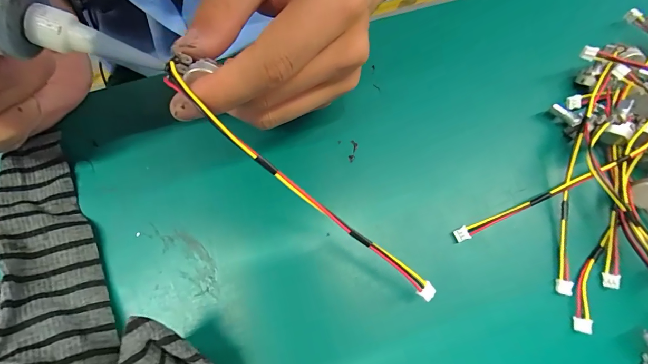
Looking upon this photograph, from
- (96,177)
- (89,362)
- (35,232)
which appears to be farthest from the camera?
(96,177)

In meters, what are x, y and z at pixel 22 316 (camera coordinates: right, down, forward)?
(-0.132, 0.059, 0.150)

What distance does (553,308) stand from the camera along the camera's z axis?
18.7 centimetres

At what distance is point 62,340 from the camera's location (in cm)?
15.0

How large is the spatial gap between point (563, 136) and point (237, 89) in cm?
19.9

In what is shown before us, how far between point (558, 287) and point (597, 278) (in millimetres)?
25

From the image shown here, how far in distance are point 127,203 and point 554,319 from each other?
249mm

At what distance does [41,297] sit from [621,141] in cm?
31.0

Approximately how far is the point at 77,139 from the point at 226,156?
86mm

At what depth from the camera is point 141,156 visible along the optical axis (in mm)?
210

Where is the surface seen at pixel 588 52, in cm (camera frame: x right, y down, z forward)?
(15.7, -7.8, 20.8)

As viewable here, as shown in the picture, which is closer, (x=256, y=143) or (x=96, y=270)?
(x=96, y=270)

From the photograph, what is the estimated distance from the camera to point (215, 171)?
0.224 meters

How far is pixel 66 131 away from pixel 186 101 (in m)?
0.121

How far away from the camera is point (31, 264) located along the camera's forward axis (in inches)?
6.53

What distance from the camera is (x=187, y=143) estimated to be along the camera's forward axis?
21.8 cm

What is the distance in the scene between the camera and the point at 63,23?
0.121 meters

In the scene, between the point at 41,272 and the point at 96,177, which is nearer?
the point at 41,272

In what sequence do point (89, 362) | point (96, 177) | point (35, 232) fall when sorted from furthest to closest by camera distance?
point (96, 177) > point (35, 232) > point (89, 362)

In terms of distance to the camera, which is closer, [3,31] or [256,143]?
[3,31]

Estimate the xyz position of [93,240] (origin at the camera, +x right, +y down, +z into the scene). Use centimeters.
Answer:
(-12.3, 3.1, 18.3)

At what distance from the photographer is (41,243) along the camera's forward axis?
0.564ft

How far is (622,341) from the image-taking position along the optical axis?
0.182 meters
